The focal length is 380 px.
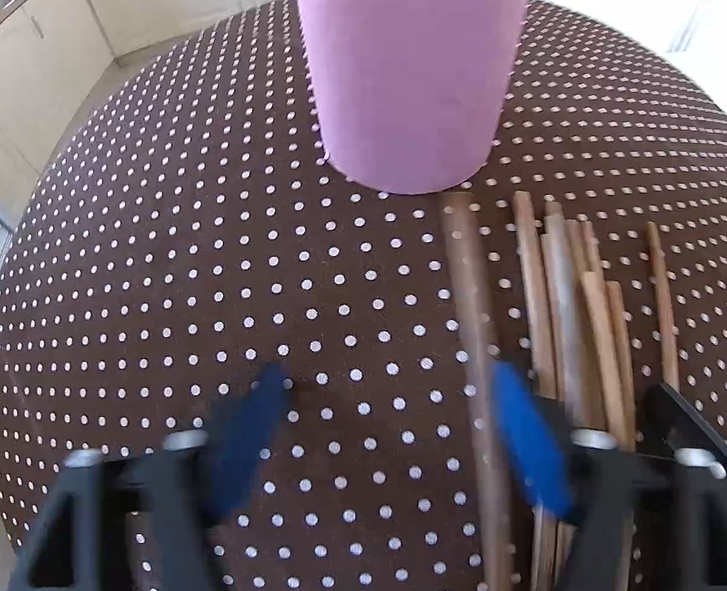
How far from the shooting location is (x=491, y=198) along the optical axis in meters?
0.12

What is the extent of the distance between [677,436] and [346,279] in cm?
11.0

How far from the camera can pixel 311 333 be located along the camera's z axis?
110 millimetres

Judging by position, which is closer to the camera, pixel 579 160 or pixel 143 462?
pixel 143 462

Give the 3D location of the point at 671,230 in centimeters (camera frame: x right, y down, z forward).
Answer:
(12.5, -2.5, 11.5)

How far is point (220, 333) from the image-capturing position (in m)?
0.11

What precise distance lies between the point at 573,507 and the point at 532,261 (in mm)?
78

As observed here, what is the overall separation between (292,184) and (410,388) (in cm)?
8.3

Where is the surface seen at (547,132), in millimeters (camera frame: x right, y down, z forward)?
(78, -69, 137)

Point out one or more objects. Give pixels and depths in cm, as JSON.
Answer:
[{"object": "pink cylindrical holder", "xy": [412, 52], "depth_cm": 8.0}, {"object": "brown polka-dot table", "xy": [205, 290], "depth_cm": 11.8}]

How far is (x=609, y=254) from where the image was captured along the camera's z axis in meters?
0.11

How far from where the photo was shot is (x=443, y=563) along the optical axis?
0.267ft

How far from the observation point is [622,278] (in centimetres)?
10.9

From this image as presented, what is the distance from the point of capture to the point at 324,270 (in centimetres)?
11.8

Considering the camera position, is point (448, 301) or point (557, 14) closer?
point (448, 301)

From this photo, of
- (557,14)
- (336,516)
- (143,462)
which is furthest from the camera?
(557,14)

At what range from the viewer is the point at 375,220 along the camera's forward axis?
12.5 cm

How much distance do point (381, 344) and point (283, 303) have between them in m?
0.03
